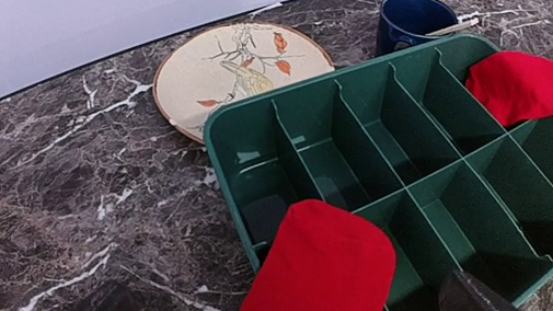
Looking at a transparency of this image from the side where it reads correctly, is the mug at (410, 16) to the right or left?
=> Right.
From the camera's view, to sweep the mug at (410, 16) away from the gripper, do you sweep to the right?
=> Yes.
